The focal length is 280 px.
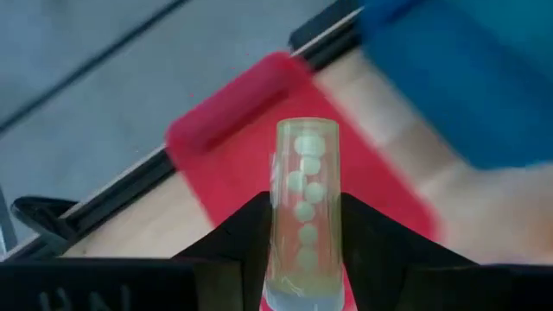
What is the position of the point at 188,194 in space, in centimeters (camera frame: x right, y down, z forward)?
(-8.9, 3.6, 27.6)

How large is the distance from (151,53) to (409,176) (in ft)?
4.86

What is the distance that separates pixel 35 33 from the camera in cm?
157.8

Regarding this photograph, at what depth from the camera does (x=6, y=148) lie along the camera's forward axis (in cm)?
140.4

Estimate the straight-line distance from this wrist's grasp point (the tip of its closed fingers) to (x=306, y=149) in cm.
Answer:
2.4

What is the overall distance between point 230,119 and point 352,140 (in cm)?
11.0

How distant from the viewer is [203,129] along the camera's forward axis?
240mm

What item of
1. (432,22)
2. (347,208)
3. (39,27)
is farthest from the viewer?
(39,27)

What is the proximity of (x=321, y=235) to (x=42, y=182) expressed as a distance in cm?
165.8

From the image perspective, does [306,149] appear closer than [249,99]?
Yes

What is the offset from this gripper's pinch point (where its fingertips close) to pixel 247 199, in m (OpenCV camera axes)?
(-0.040, 0.019, 0.154)

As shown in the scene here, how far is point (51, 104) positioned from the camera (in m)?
1.43

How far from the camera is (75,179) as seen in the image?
1.28 m

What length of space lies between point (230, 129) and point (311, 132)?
0.577ft

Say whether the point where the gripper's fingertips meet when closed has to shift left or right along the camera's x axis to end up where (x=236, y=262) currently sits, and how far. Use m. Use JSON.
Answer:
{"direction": "left", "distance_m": 0.019}

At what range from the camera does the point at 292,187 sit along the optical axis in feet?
0.32

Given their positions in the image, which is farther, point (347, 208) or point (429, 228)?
point (429, 228)

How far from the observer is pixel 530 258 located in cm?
21.5

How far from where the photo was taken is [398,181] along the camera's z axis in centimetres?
20.4

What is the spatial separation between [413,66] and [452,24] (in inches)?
3.57

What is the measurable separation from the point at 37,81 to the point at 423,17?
1896mm

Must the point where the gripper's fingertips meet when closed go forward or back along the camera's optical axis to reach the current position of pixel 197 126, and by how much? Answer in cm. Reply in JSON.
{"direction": "forward", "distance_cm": 12.1}

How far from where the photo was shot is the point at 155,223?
27.4 centimetres

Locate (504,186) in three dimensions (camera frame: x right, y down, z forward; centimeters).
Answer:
(18.8, 2.3, 23.1)

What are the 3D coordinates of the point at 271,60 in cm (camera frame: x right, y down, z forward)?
(-0.6, -7.7, 22.1)

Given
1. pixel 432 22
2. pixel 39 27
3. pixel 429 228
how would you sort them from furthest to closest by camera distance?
pixel 39 27
pixel 432 22
pixel 429 228

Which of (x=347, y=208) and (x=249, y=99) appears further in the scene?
(x=249, y=99)
